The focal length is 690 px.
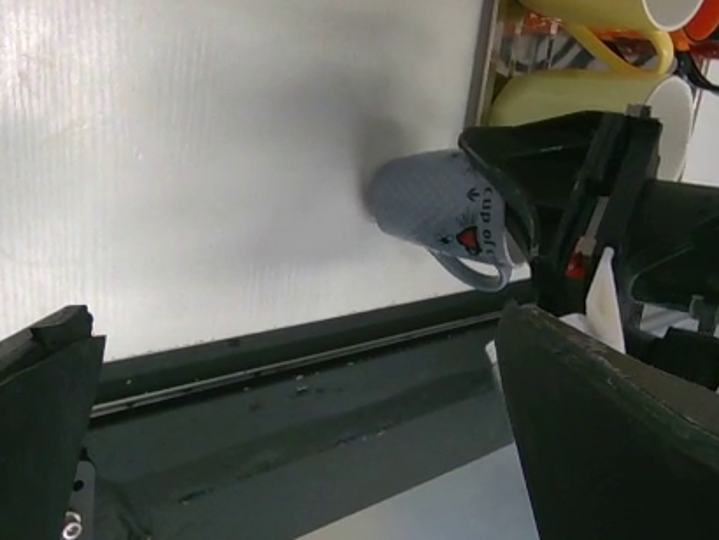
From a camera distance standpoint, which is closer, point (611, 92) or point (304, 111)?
point (304, 111)

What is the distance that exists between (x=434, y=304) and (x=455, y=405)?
0.107m

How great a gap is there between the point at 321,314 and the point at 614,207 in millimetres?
197

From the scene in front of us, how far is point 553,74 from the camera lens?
1.516 ft

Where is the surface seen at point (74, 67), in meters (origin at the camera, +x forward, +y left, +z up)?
(0.285, 0.123, 0.088)

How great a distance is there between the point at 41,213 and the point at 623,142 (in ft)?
0.864

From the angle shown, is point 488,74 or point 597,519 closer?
point 597,519

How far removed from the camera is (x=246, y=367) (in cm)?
41.2

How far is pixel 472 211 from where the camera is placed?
37.7 cm

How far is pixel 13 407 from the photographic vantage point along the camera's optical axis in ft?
0.336

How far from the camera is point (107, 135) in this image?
12.01 inches

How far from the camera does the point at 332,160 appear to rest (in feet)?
1.322

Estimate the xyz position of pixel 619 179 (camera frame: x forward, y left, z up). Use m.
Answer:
(0.307, -0.113, 0.040)

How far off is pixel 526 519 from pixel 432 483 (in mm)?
204

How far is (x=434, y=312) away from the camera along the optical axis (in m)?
0.522

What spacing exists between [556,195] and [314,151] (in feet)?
0.454

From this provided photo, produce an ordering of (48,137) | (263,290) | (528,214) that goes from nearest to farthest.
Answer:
(48,137)
(528,214)
(263,290)

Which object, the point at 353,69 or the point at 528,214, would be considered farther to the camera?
the point at 353,69

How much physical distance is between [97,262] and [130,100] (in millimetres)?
78

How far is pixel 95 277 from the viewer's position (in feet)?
1.059

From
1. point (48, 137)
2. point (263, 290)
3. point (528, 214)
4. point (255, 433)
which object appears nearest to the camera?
point (48, 137)

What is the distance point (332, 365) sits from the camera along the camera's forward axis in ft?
1.523

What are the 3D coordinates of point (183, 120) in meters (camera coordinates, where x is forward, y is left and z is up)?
(0.329, 0.086, 0.073)
